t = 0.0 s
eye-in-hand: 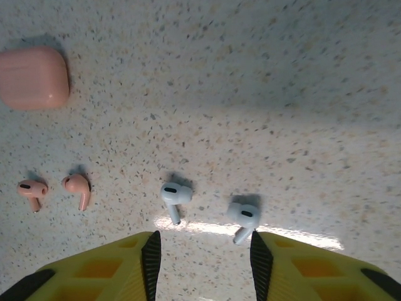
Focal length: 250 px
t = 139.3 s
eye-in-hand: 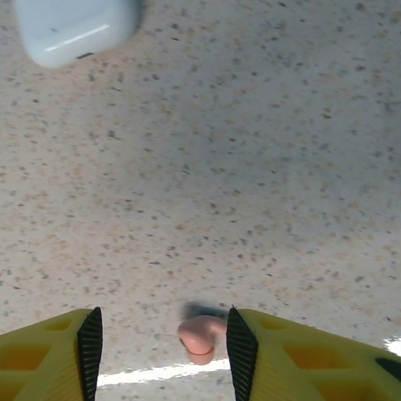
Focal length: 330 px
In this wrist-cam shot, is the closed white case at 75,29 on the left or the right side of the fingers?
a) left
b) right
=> a
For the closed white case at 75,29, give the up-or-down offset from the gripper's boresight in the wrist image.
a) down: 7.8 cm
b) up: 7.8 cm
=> b
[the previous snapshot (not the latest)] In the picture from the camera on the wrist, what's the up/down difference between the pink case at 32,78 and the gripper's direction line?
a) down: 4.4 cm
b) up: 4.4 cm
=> b
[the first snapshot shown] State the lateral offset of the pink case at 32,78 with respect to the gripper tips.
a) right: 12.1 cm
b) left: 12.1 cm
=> b
